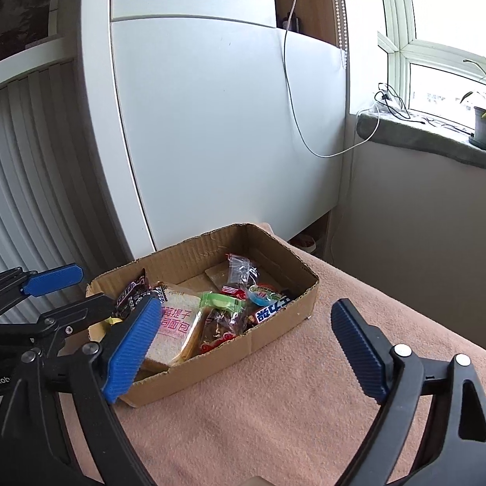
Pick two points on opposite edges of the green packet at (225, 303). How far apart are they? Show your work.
Actual span ≈ 5.1 cm
Edges: (200, 299), (243, 307)
Span in the image = √((243 - 200)² + (307 - 299)²) = 44 px
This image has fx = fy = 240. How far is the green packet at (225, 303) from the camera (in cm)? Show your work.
Distance from the camera = focal length × actual span / span in the image = 240 × 5.1 / 44 = 27.8 cm
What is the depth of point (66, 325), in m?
0.106
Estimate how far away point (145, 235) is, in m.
0.339
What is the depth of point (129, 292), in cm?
28.7
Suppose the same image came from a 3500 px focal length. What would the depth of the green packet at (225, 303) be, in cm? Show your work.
Distance from the camera = focal length × actual span / span in the image = 3500 × 5.1 / 44 = 405.7 cm
